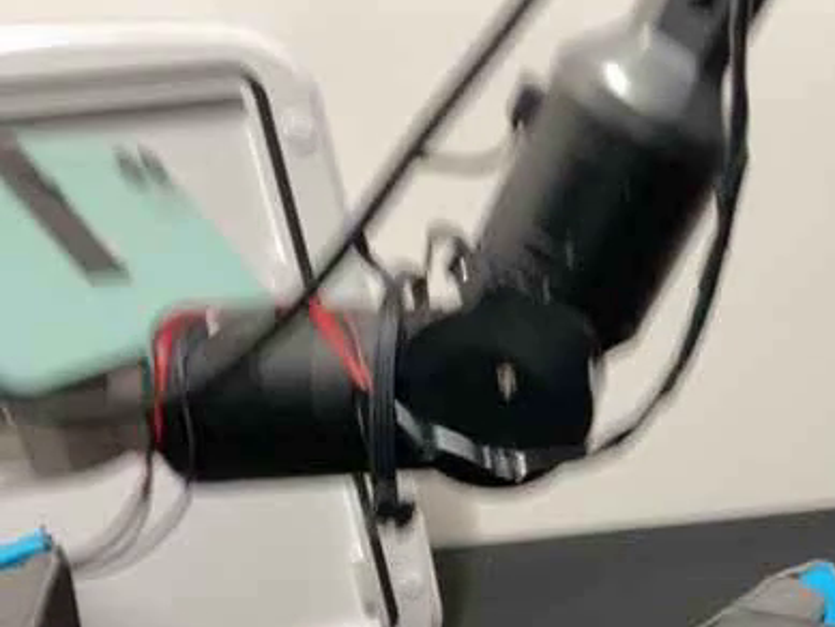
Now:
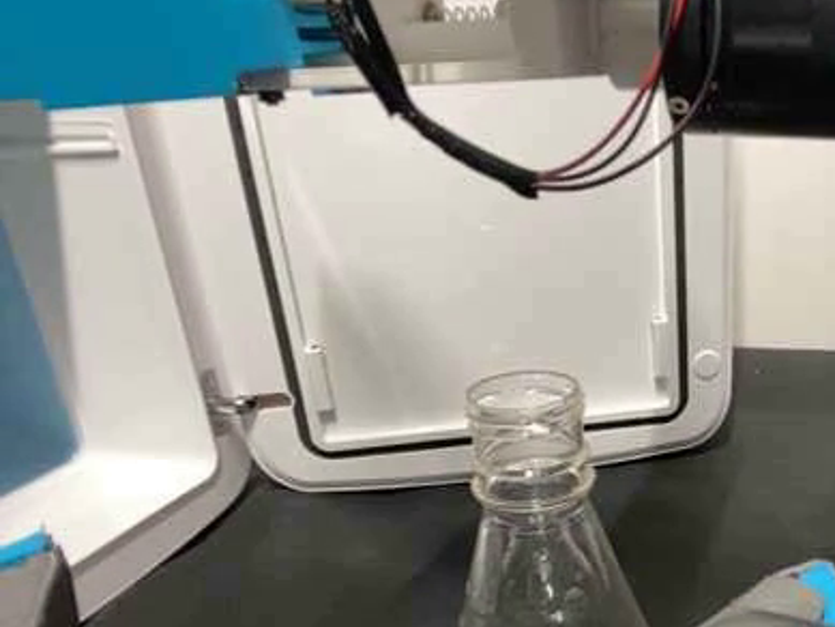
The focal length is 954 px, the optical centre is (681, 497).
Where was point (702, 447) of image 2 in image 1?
out of view
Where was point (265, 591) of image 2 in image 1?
out of view
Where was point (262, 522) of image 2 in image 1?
out of view
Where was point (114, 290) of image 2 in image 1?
out of view
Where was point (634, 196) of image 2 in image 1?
hidden
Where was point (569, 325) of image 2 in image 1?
[268, 576]
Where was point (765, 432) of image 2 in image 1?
out of view
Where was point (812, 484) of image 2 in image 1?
out of view
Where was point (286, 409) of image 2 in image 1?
out of view
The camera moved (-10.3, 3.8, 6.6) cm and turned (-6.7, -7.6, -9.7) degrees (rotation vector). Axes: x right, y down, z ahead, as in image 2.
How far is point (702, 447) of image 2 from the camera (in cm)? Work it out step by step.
Match in image 1: out of view, so can't triangulate
Estimated depth ≈ 57.7 cm
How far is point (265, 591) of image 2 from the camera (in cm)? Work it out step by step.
Match in image 1: out of view, so can't triangulate
Estimated depth ≈ 44.5 cm
